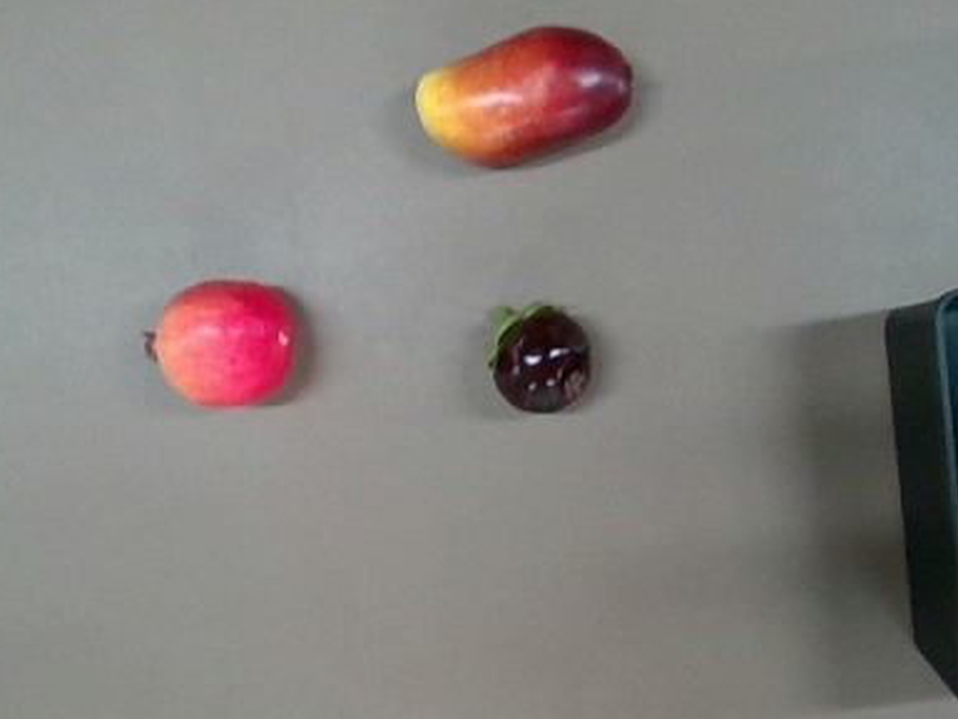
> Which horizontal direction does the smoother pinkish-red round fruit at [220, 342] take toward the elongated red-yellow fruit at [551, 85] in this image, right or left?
right
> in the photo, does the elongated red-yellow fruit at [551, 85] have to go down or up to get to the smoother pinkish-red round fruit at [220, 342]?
down
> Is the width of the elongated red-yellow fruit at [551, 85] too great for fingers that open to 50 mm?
yes
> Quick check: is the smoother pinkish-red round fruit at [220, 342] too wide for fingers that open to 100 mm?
no
